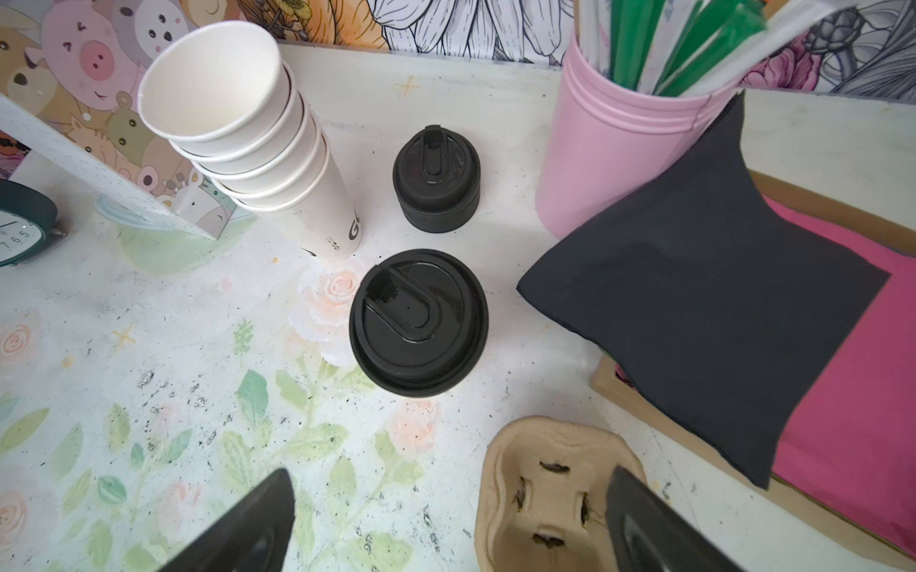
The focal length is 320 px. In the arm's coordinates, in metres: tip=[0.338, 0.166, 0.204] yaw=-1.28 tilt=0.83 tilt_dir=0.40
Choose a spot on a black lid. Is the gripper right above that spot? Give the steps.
Black lid: at (418, 312)
Spot straight below the gripper: (478, 446)
Error right in the picture ≈ -0.027 m
Error up in the picture ≈ 0.073 m
Picture right, in the arm's axes = (cos(yaw), sin(yaw)) = (cos(-1.28), sin(-1.28)) = (0.287, -0.958)
Picture up, in the arm's axes = (-sin(yaw), cos(yaw)) = (0.958, 0.287)
Move = error right × picture right + error up × picture up = -0.027 × (0.287, -0.958) + 0.073 × (0.958, 0.287) = (0.062, 0.047) m
Goal = tip + move = (0.338, 0.166) + (0.062, 0.047) = (0.400, 0.213) m
Distance to move = √(0.062² + 0.047²) = 0.078 m
Lined up (within 0.02 m)? 0.078 ≥ 0.02, so no
